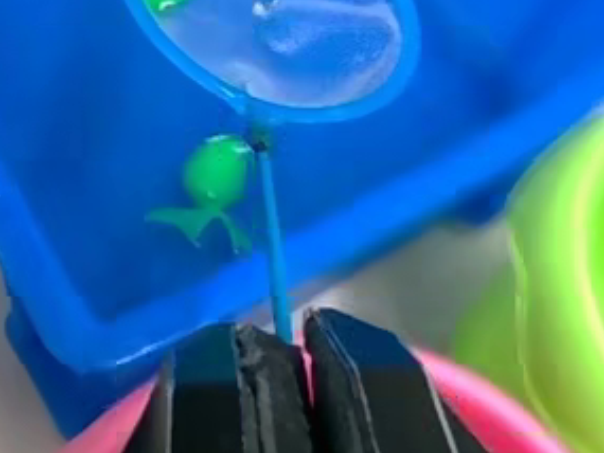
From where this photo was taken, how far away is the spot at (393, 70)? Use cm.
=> Roughly 22.6cm from the viewpoint.
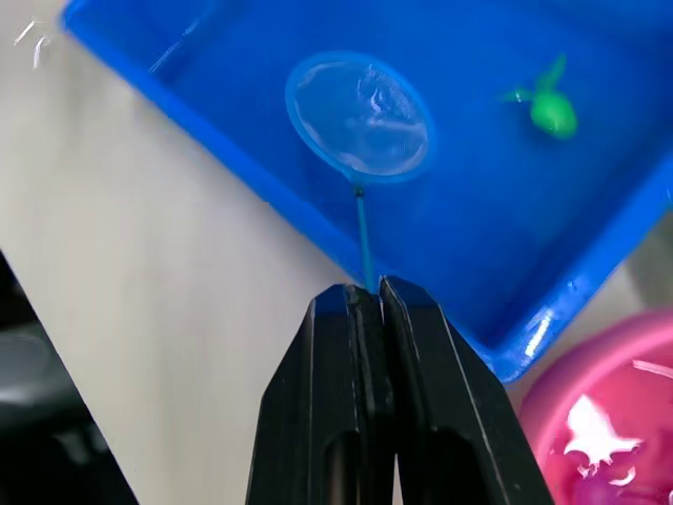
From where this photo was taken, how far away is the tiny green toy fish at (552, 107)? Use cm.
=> Roughly 19.6cm from the viewpoint.
